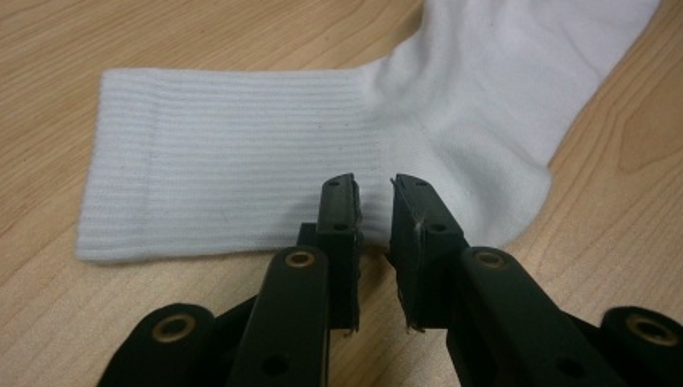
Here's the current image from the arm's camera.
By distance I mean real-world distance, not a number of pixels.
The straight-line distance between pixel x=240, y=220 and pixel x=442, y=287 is 69 mm.
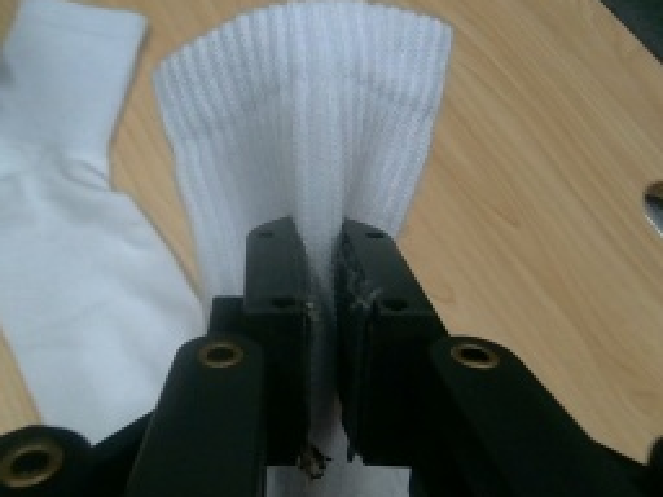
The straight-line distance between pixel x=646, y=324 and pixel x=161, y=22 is 317 mm.
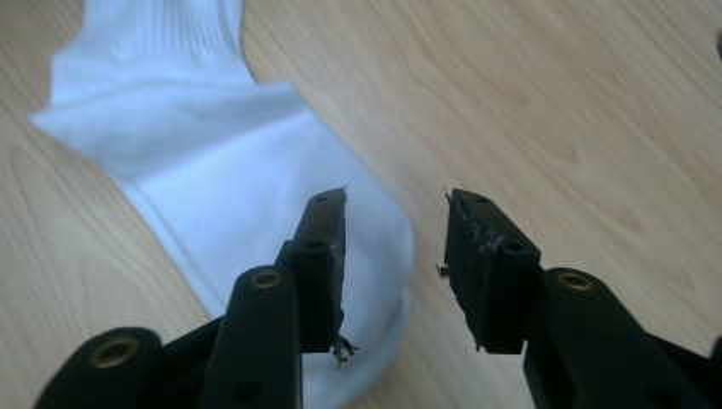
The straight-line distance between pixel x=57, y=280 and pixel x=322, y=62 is 156 mm.
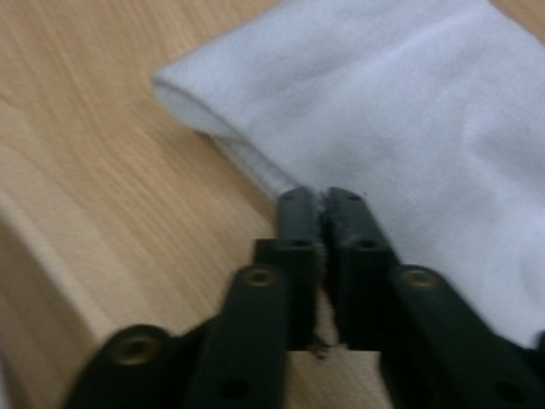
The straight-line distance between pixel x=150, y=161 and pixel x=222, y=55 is 40 mm.
